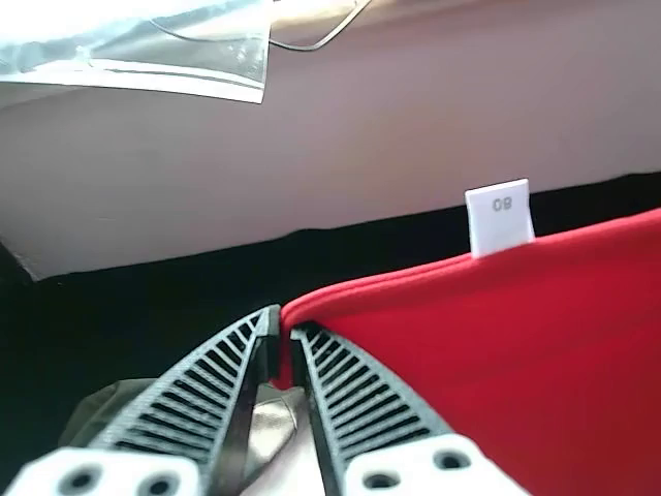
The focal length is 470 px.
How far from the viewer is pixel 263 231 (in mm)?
576

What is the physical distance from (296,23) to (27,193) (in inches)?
13.74

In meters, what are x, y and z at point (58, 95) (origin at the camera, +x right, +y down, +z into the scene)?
(-0.245, -0.137, 0.444)

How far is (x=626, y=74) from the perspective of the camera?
454mm

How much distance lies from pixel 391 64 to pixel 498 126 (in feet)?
0.45

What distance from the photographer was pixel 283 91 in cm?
44.9

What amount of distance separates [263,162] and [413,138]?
16.1cm

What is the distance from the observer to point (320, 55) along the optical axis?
0.43 m

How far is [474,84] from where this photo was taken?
45.3 centimetres

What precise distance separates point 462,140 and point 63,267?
50.6 cm

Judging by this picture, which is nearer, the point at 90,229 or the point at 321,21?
the point at 321,21

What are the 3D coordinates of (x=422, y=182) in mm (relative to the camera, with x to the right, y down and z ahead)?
(118, -67, 534)

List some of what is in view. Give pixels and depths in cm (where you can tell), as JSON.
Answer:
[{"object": "clear plastic sheet", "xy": [135, 52]}, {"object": "pale wall", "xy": [362, 135], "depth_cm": 48.7}]

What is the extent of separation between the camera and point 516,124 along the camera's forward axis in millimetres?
487

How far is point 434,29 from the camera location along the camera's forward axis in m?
0.41

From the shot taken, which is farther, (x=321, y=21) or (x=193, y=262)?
(x=193, y=262)

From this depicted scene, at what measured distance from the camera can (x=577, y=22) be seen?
1.359ft
